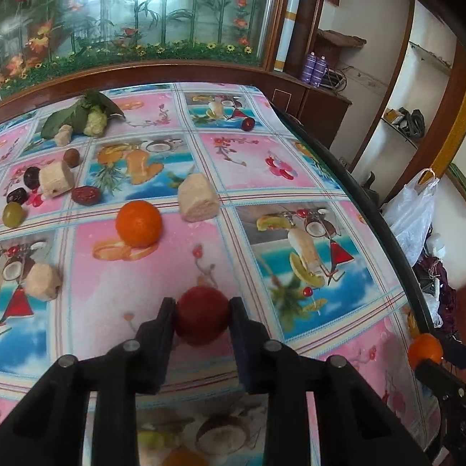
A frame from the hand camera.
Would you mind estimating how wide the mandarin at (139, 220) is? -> 3.5 centimeters.
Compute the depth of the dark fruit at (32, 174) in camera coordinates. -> 18.4 centimeters.
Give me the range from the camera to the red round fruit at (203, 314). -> 10.3 centimeters.
